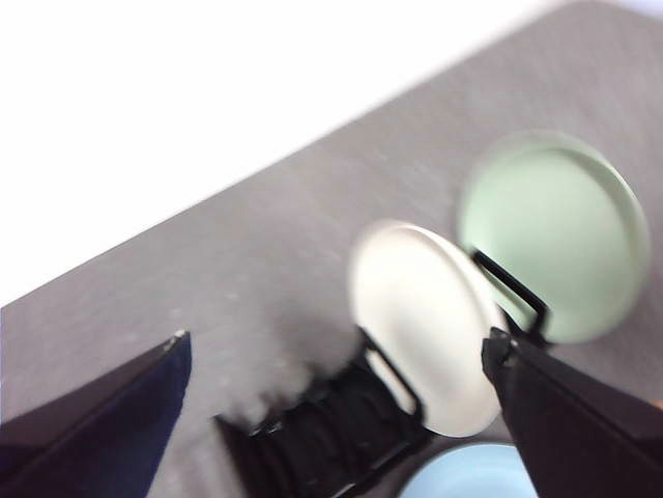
Suppose the image is mirrored so that its left and right trade places. Is the blue plate near x=474, y=471 then on the right or left side?
Answer: left
Which way should the camera pan to push the green plate near x=549, y=210 further from the centre of the view, left or right?
Answer: left
Swinging the camera to the right, is the blue plate near x=474, y=471 lost from view later or earlier than the middle of the current shot?
Answer: later
